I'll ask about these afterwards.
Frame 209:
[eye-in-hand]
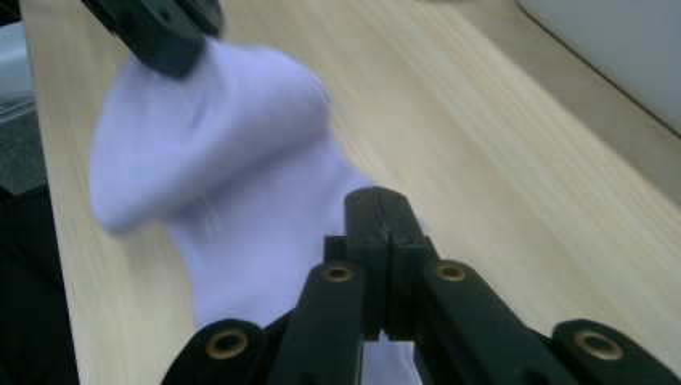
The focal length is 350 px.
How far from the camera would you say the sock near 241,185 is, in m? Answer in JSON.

{"estimate_m": 0.152}

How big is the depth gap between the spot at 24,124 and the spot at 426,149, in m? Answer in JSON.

{"estimate_m": 0.818}

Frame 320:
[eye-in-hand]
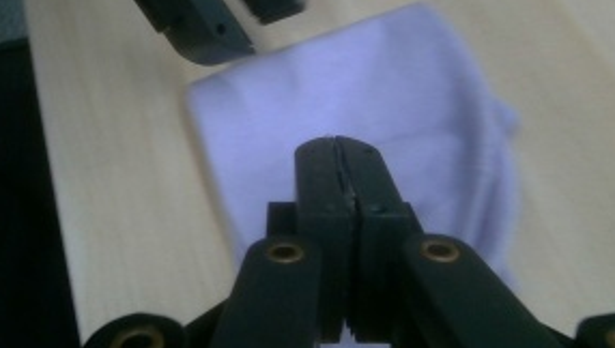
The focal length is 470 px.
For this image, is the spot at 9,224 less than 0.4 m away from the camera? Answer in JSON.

{"estimate": true}

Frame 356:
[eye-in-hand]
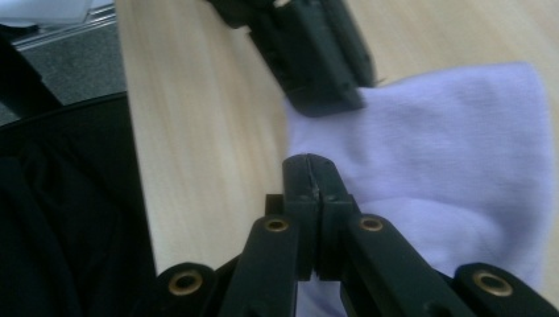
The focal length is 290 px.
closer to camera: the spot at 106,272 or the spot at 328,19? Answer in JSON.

{"estimate": "spot at 328,19"}

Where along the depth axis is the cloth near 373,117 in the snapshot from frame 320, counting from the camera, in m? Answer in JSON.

{"estimate_m": 0.156}

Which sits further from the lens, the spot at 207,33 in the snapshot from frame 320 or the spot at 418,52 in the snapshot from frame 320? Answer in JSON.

{"estimate": "spot at 418,52 in the snapshot from frame 320"}

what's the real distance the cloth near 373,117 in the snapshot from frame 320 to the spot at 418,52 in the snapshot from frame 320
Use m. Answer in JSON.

{"estimate_m": 0.031}

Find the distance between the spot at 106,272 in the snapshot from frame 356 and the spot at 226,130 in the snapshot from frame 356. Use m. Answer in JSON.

{"estimate_m": 0.145}

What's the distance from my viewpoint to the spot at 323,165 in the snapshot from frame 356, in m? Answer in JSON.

{"estimate_m": 0.091}

